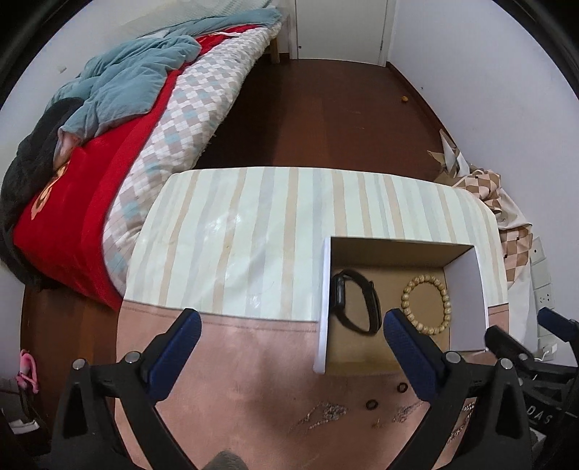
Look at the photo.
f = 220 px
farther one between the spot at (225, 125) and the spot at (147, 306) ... The spot at (225, 125).
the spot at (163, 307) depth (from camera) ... 24.3 centimeters.
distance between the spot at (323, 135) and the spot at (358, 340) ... 102.3 centimeters.
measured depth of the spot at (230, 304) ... 24.5 centimeters.
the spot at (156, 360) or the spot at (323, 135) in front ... The spot at (156, 360).
